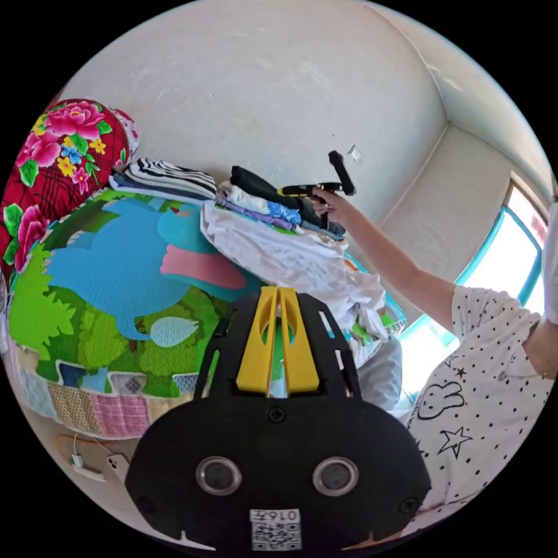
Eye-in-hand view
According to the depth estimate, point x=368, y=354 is 47.1 centimetres from the camera.
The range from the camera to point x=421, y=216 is 142.9 centimetres.
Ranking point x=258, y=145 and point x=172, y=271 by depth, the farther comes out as point x=258, y=145.
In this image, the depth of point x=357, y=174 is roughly 119.2 centimetres.
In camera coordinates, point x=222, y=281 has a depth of 32.9 centimetres.
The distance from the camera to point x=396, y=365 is 47.2 centimetres.
